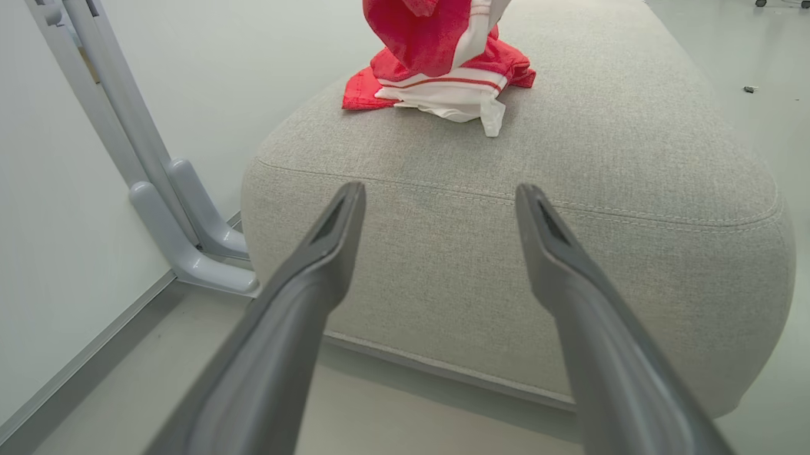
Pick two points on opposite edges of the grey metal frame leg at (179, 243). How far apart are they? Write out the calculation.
Physical size ≈ 20.4 cm
Opposite edges: (130, 200), (236, 293)
Apparent size = √((236 - 130)² + (293 - 200)²) = 141 px
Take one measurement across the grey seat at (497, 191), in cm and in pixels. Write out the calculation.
Physical size ≈ 49.0 cm
Opposite edges: (246, 172), (789, 215)
Apparent size = √((789 - 246)² + (215 - 172)²) = 545 px
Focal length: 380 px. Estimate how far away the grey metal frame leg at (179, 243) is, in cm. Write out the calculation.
Depth = focal length × physical size / apparent size = 380 × 20.4 / 141 = 55.0 cm
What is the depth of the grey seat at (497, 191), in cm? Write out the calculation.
Depth = focal length × physical size / apparent size = 380 × 49.0 / 545 = 34.2 cm
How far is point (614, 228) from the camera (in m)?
0.287
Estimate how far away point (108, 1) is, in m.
0.467
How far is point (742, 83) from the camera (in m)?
1.318
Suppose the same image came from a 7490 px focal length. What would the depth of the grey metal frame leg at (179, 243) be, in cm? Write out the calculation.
Depth = focal length × physical size / apparent size = 7490 × 20.4 / 141 = 1083.7 cm
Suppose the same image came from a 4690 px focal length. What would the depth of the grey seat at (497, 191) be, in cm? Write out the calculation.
Depth = focal length × physical size / apparent size = 4690 × 49.0 / 545 = 421.7 cm
